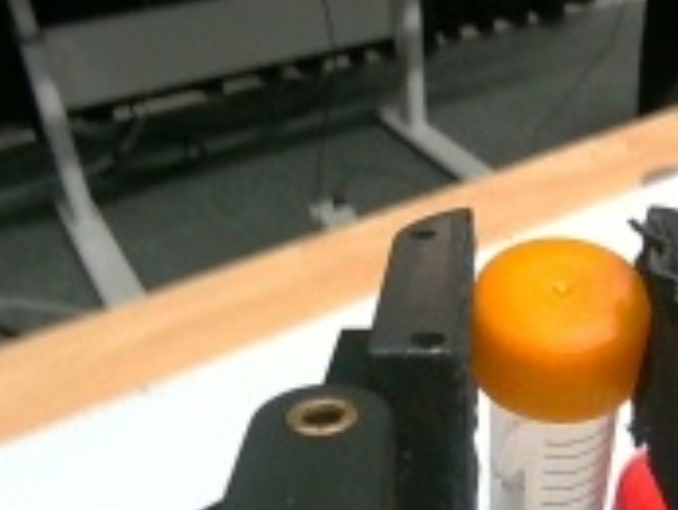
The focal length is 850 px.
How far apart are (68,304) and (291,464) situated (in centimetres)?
157.6

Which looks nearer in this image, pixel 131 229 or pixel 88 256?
pixel 88 256

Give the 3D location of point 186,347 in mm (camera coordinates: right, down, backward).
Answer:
(-73, 45, -437)

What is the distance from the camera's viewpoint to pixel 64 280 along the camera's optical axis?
1.633 metres

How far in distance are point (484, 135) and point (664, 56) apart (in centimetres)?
56.1

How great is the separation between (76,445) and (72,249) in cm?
143.0

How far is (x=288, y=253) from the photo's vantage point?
0.503 m

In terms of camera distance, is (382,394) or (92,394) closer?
(382,394)

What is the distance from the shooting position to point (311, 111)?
220.3cm

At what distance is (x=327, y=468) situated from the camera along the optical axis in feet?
0.209

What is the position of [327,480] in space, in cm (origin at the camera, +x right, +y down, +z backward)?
(-0.1, 1.6, -6.2)

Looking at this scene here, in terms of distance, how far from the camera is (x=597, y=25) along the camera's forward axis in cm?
261.0

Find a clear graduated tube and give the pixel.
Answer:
(554, 327)

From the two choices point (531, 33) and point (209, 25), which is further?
point (531, 33)

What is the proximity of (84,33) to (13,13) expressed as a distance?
156 mm

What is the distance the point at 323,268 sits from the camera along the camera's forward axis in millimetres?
484

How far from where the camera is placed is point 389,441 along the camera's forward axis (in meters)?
0.067

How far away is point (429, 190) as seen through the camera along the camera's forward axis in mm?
1800
